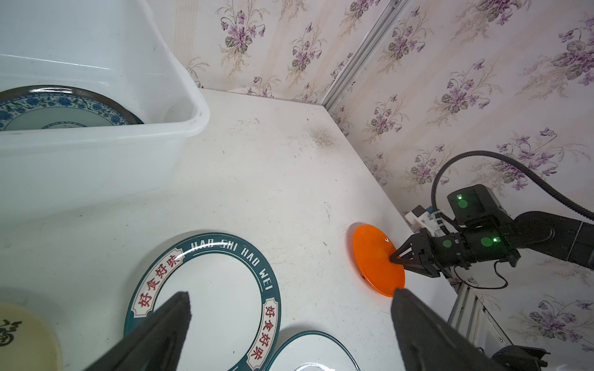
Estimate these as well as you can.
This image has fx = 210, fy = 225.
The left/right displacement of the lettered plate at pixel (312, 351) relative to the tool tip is 3 cm to the right.
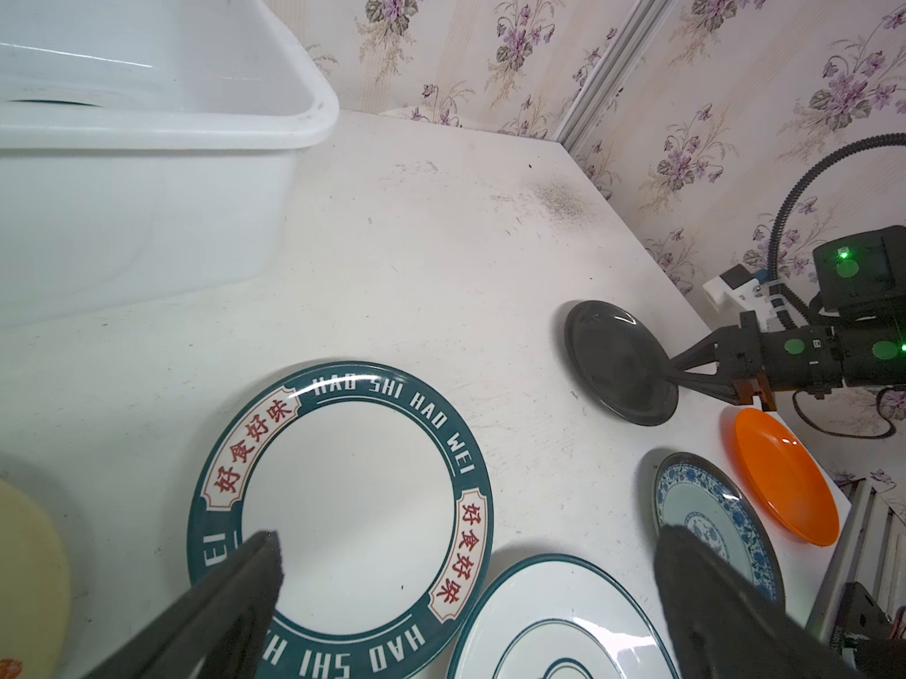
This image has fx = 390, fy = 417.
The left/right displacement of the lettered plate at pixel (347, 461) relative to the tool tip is 8 cm to the left.
